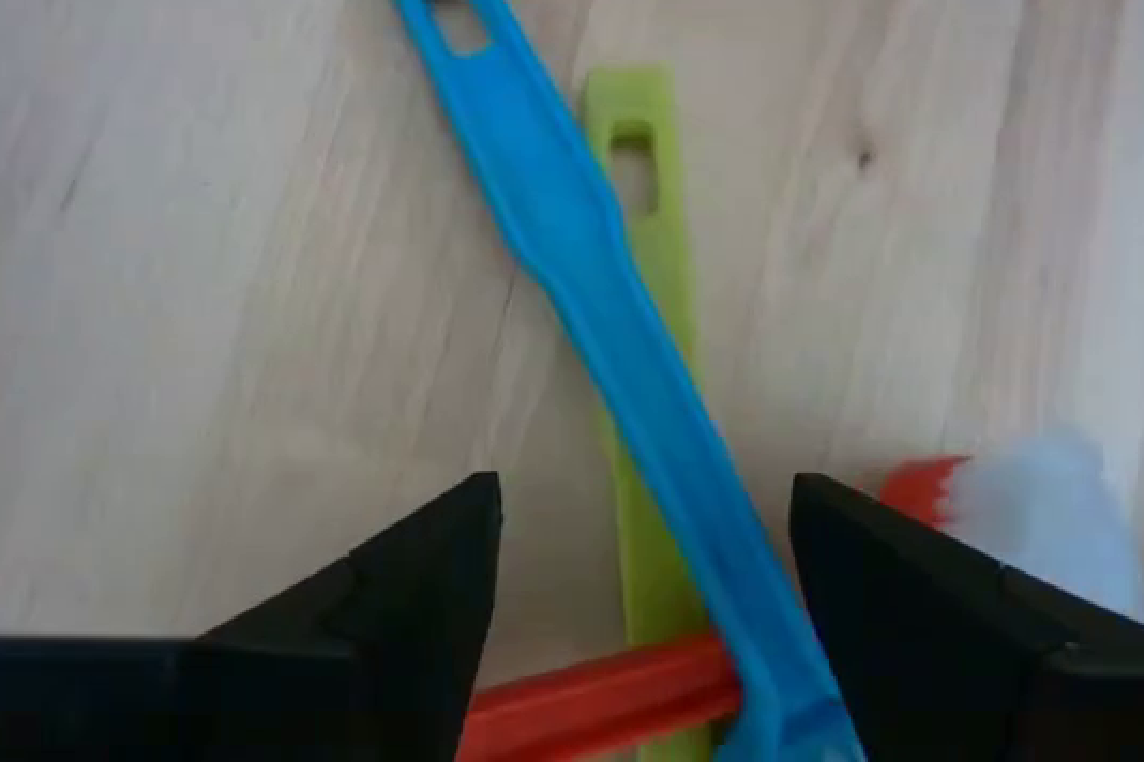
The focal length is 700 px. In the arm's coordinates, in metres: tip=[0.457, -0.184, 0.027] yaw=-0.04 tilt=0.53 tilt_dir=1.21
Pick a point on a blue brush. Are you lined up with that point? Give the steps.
Blue brush: pixel (598, 313)
Where the gripper would land: (591, 502)
Gap right in the image ≈ 0.001 m
Gap up in the image ≈ 0.035 m
Image right, in the arm's axes = (cos(yaw), sin(yaw)) = (cos(-0.04), sin(-0.04)) = (0.999, -0.040)
Image up, in the arm's axes = (-sin(yaw), cos(yaw)) = (0.040, 0.999)
Move = gap right · image right + gap up · image up = 0.001 · (0.999, -0.040) + 0.035 · (0.040, 0.999) = (0.002, 0.035) m
Target = tip + move = (0.457, -0.184) + (0.002, 0.035) = (0.459, -0.149) m
Length of the move = √(0.002² + 0.035²) = 0.035 m
Lined up (within 0.02 m)? 0.035 ≥ 0.02, so no
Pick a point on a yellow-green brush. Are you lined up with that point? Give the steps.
Yellow-green brush: pixel (654, 557)
Where the gripper would land: (591, 502)
Gap right in the image ≈ 0.011 m
Gap up in the image ≈ -0.011 m
Image right, in the arm's axes = (cos(yaw), sin(yaw)) = (cos(-0.04), sin(-0.04)) = (0.999, -0.040)
Image up, in the arm's axes = (-sin(yaw), cos(yaw)) = (0.040, 0.999)
Move = gap right · image right + gap up · image up = 0.011 · (0.999, -0.040) + (-0.011) · (0.040, 0.999) = (0.011, -0.011) m
Target = tip + move = (0.457, -0.184) + (0.011, -0.011) = (0.468, -0.195) m
Length of the move = √(0.011² + (-0.011)²) = 0.016 m
Lined up (within 0.02 m)? 0.016 < 0.02, so yes
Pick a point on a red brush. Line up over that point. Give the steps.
Red brush: pixel (588, 698)
Where the gripper would land: (591, 502)
Gap right in the image ≈ -0.004 m
Gap up in the image ≈ -0.032 m
Image right, in the arm's axes = (cos(yaw), sin(yaw)) = (cos(-0.04), sin(-0.04)) = (0.999, -0.040)
Image up, in the arm's axes = (-sin(yaw), cos(yaw)) = (0.040, 0.999)
Move = gap right · image right + gap up · image up = -0.004 · (0.999, -0.040) + (-0.032) · (0.040, 0.999) = (-0.005, -0.032) m
Target = tip + move = (0.457, -0.184) + (-0.005, -0.032) = (0.452, -0.216) m
Length of the move = √((-0.005)² + (-0.032)²) = 0.032 m
Lined up before the move (within 0.02 m)? 0.032 ≥ 0.02, so no
